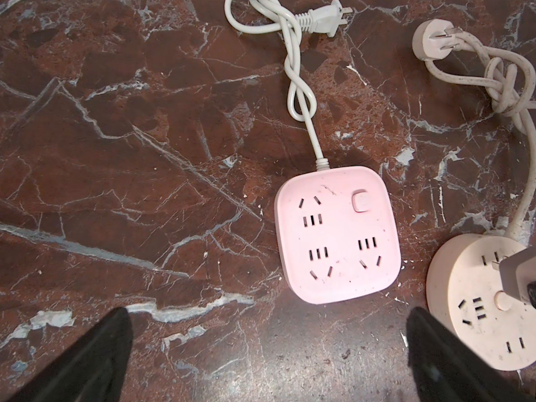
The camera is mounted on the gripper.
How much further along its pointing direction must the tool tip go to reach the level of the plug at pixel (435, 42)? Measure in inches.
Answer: Approx. 9.1 in
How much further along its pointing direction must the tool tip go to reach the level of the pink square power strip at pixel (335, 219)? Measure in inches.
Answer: Approx. 5.0 in
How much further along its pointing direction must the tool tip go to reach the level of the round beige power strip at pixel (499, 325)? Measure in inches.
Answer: Approx. 3.6 in
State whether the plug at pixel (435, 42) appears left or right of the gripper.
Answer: Right
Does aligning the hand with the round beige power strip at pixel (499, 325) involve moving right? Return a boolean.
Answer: True
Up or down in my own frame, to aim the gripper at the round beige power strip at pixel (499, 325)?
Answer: Down
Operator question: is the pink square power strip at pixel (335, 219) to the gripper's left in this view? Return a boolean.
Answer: False
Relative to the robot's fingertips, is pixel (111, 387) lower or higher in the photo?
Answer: Lower
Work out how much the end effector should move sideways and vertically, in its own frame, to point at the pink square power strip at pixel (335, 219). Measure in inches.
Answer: 2.2 in right, then 2.1 in down
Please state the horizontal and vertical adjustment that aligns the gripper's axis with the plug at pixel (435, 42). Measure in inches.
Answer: 6.4 in right, then 2.6 in up
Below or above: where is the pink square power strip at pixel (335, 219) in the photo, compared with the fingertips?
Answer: Above
